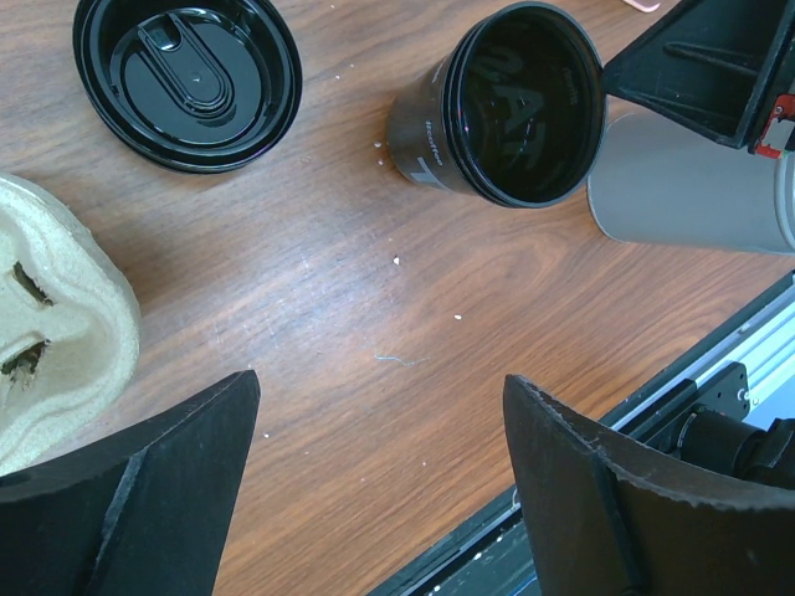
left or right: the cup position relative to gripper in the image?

Right.

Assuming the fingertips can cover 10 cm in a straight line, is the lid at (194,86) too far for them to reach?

Yes.

